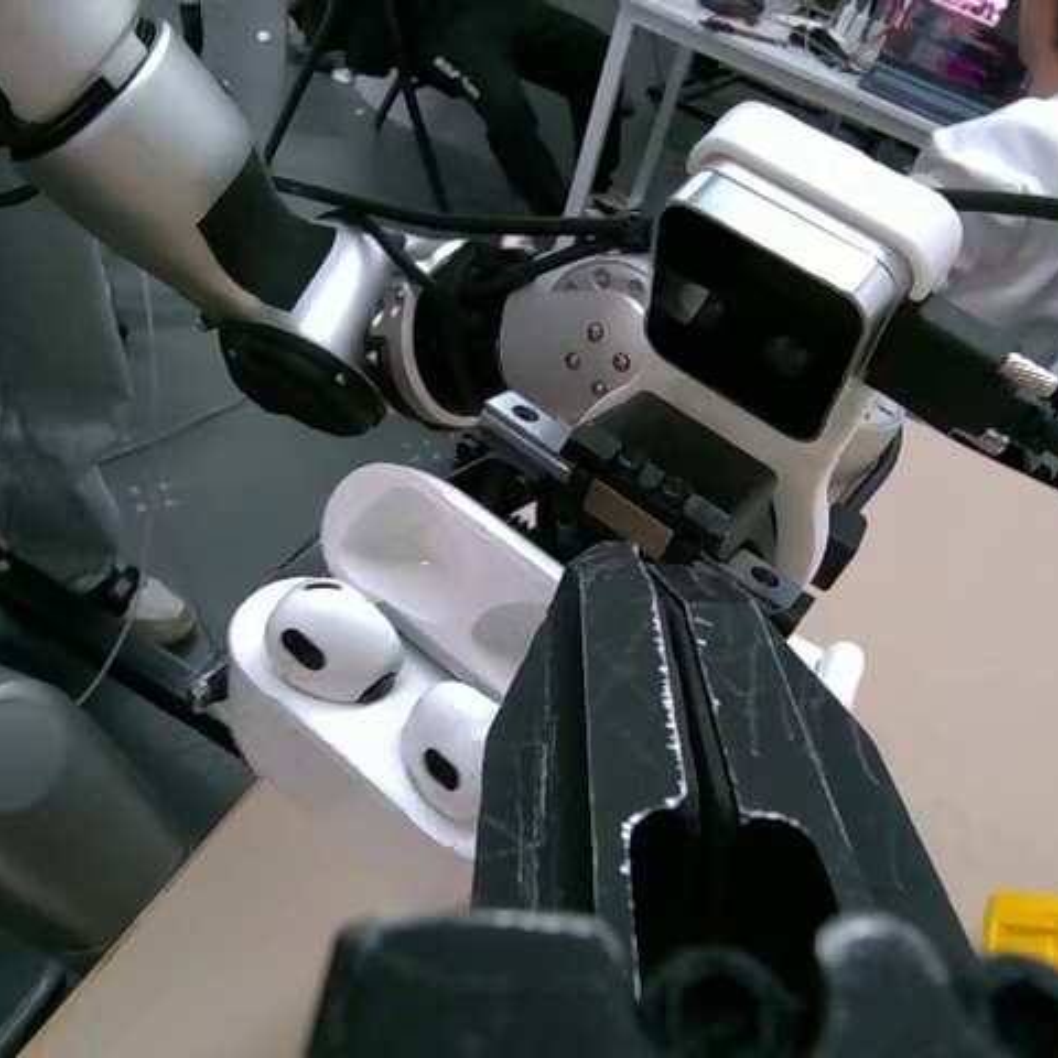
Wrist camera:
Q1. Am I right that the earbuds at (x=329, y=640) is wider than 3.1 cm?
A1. No.

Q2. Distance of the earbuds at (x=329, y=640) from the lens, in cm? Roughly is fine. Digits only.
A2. 13

